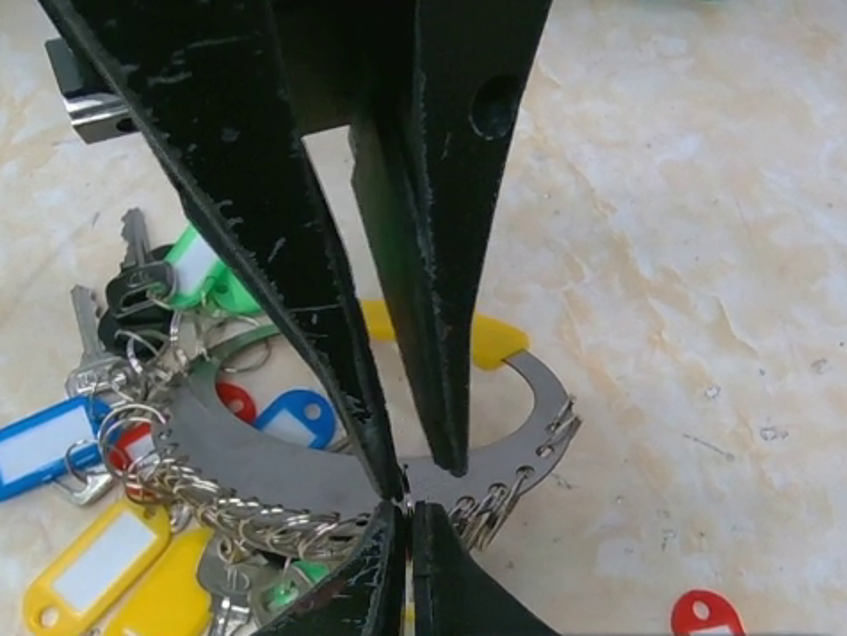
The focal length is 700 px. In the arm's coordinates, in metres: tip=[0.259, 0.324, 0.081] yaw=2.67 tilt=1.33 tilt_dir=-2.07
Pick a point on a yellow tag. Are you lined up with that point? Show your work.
Yellow tag: pixel (123, 542)
Going straight down, the gripper lands at: (392, 591)
Error right in the picture ≈ -0.081 m
Error up in the picture ≈ 0.012 m
Picture right, in the arm's axes = (cos(yaw), sin(yaw)) = (cos(2.67), sin(2.67)) = (-0.891, 0.454)
Picture up, in the arm's axes = (-sin(yaw), cos(yaw)) = (-0.454, -0.891)
Move = error right * picture right + error up * picture up = -0.081 * (-0.891, 0.454) + 0.012 * (-0.454, -0.891) = (0.067, -0.047) m
Target = tip + move = (0.259, 0.324) + (0.067, -0.047) = (0.326, 0.277) m
Length of the move = sqrt(0.067^2 + (-0.047)^2) = 0.082 m
Lined up (within 0.02 m)? 0.082 >= 0.02, so no
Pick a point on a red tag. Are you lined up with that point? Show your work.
Red tag: pixel (701, 613)
Going straight down, the gripper lands at: (392, 591)
Error right in the picture ≈ 0.097 m
Error up in the picture ≈ -0.005 m
Picture right, in the arm's axes = (cos(yaw), sin(yaw)) = (cos(2.67), sin(2.67)) = (-0.891, 0.454)
Picture up, in the arm's axes = (-sin(yaw), cos(yaw)) = (-0.454, -0.891)
Move = error right * picture right + error up * picture up = 0.097 * (-0.891, 0.454) + (-0.005) * (-0.454, -0.891) = (-0.084, 0.048) m
Target = tip + move = (0.259, 0.324) + (-0.084, 0.048) = (0.175, 0.372) m
Length of the move = sqrt((-0.084)^2 + 0.048^2) = 0.097 m
Lined up (within 0.02 m)? 0.097 >= 0.02, so no
